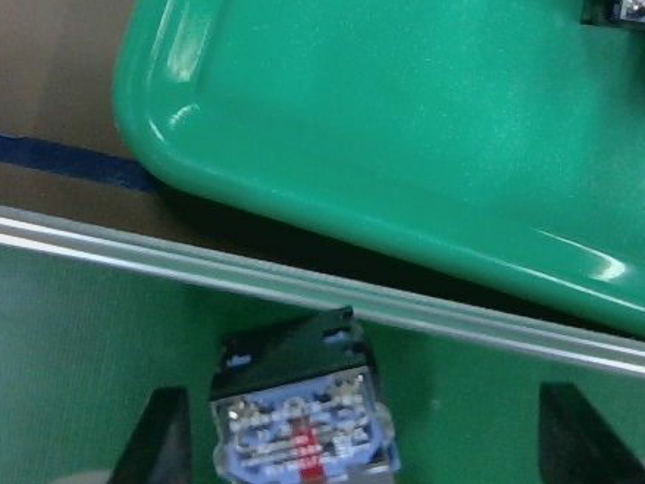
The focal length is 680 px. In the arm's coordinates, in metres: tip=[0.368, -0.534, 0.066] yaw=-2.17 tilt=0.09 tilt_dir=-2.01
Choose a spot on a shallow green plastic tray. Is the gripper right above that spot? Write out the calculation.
Shallow green plastic tray: pixel (360, 63)
Where the gripper would land: (360, 409)
Error right in the picture ≈ 0.013 m
Error up in the picture ≈ 0.083 m
Picture right, in the arm's axes = (cos(yaw), sin(yaw)) = (cos(-2.17), sin(-2.17)) = (-0.564, -0.826)
Picture up, in the arm's axes = (-sin(yaw), cos(yaw)) = (0.826, -0.564)
Move = error right * picture right + error up * picture up = 0.013 * (-0.564, -0.826) + 0.083 * (0.826, -0.564) = (0.061, -0.058) m
New position = tip + move = (0.368, -0.534) + (0.061, -0.058) = (0.429, -0.592) m
Length of the move = sqrt(0.061^2 + (-0.058)^2) = 0.084 m
Lined up (within 0.02 m)? 0.084 >= 0.02, so no
